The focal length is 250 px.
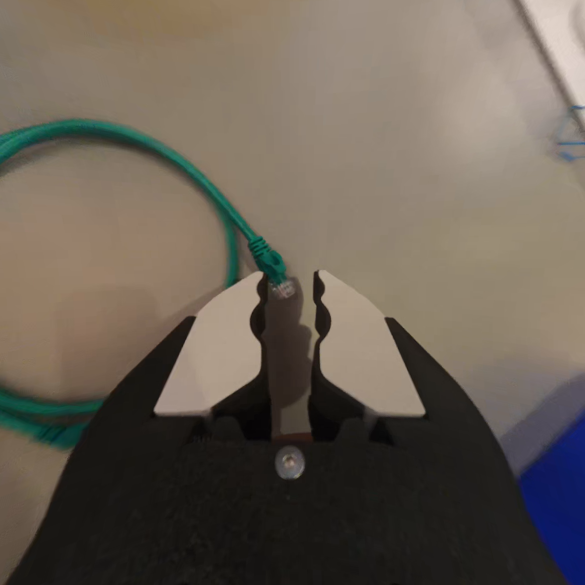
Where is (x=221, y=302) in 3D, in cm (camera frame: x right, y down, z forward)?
(-2.9, 0.4, 10.1)

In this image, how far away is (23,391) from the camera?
0.13 metres

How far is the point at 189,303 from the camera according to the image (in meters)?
0.15

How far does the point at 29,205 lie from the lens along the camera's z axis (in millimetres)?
142

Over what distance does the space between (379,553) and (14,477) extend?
0.19 metres

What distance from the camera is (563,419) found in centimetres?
19.1

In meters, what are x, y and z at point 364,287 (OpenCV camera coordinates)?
(0.051, -0.003, 0.174)

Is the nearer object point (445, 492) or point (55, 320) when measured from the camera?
point (445, 492)

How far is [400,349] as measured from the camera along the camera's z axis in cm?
8.0

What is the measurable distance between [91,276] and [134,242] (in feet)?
0.10

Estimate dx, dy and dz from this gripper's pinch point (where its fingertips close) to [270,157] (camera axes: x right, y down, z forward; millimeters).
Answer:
(-15, -84, 27)

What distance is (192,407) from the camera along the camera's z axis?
0.06 meters

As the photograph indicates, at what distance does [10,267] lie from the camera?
13.7 cm

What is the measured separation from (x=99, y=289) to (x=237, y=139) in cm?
13.0

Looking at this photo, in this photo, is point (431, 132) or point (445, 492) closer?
point (445, 492)

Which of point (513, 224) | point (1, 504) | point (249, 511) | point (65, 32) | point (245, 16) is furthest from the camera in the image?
point (513, 224)

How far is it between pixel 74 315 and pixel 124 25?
0.19 m

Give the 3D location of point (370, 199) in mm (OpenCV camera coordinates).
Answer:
(57, -69, 181)

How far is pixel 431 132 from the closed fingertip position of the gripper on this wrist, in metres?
0.17

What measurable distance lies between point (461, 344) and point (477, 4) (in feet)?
0.97

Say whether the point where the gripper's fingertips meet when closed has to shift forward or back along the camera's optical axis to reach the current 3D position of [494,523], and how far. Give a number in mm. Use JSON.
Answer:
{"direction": "back", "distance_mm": 99}

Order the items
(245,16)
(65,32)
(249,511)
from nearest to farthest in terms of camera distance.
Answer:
(249,511) < (65,32) < (245,16)

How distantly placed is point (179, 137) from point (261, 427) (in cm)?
19.4

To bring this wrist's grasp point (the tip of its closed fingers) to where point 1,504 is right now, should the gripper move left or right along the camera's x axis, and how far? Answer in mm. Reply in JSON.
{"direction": "left", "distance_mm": 147}

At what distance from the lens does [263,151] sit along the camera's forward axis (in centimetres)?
17.0

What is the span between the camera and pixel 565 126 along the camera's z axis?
221 millimetres

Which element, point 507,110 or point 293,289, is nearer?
point 293,289
